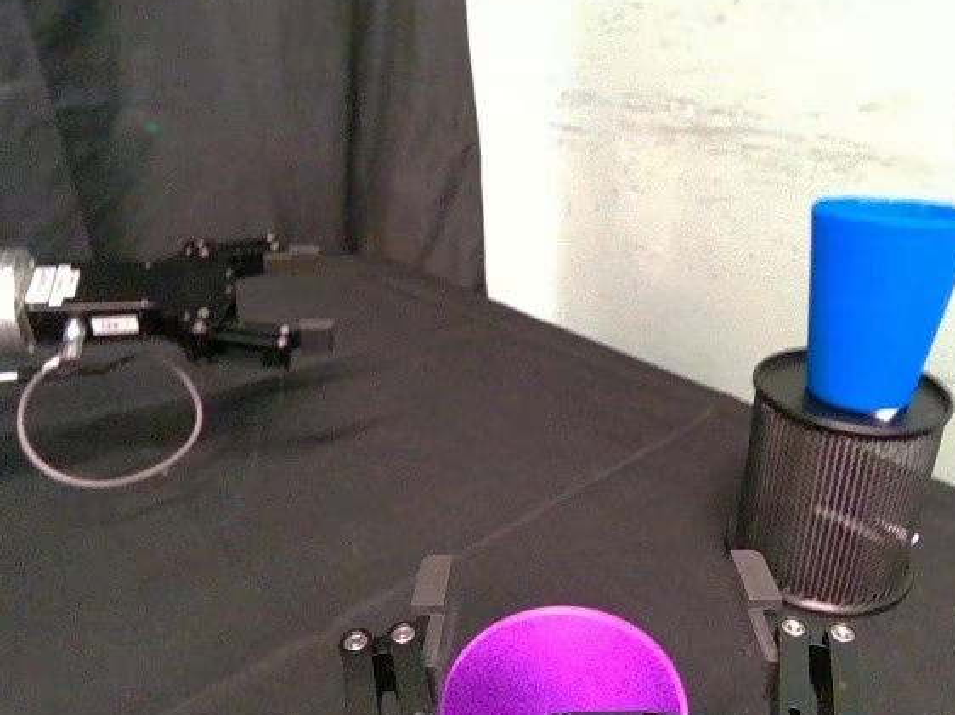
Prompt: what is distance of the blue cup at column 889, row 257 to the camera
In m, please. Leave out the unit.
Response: 0.249

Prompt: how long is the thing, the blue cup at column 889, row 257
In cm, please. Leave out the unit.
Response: 9.3

